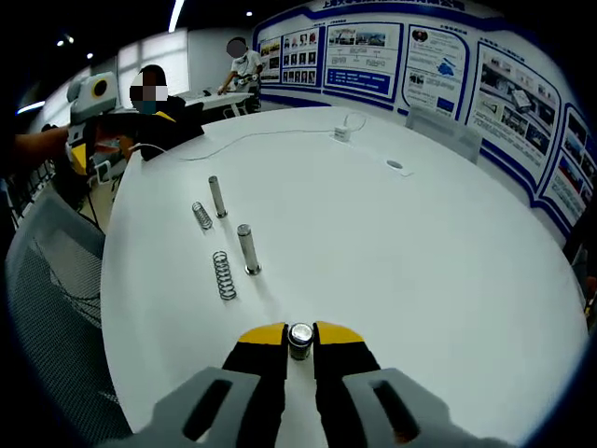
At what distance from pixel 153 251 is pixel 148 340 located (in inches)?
4.67

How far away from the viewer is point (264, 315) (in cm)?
15.9

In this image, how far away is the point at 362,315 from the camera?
162 mm

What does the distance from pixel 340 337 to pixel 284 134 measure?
1.759 feet

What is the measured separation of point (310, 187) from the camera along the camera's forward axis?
1.012ft

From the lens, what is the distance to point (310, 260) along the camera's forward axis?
0.675 ft

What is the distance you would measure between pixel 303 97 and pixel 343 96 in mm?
889

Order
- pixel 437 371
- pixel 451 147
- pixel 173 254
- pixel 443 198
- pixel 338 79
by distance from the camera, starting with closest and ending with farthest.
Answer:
pixel 437 371, pixel 173 254, pixel 443 198, pixel 451 147, pixel 338 79

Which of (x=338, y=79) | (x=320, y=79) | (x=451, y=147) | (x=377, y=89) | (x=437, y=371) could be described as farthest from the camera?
(x=320, y=79)

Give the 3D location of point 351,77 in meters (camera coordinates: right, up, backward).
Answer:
(0.624, 1.955, -1.871)

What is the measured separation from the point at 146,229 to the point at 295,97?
3.53 metres

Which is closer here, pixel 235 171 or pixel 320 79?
pixel 235 171

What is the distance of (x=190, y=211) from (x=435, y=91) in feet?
7.19

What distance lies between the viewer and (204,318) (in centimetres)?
15.1

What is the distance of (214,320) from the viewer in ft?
0.50

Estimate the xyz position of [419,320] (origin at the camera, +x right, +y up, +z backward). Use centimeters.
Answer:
(11.5, -8.8, -15.4)

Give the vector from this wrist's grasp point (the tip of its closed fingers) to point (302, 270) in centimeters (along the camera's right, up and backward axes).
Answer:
(-0.3, 2.2, -7.1)

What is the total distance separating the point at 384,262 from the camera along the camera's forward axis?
20.6cm

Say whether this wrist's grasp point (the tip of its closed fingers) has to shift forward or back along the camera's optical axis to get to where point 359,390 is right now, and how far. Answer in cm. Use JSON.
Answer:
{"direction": "back", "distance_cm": 8.1}

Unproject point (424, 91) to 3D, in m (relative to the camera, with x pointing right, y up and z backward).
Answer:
(1.228, 1.402, -1.296)

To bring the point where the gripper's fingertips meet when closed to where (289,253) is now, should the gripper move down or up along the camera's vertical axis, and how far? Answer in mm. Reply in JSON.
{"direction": "up", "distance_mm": 38}

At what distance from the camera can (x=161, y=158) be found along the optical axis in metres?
0.43

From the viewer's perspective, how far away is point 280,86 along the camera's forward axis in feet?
9.84

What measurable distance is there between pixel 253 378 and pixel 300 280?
13.8 centimetres

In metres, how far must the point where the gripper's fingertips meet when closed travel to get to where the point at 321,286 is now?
0.06

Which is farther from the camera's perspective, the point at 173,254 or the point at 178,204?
the point at 178,204

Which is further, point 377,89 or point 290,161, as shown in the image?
point 377,89
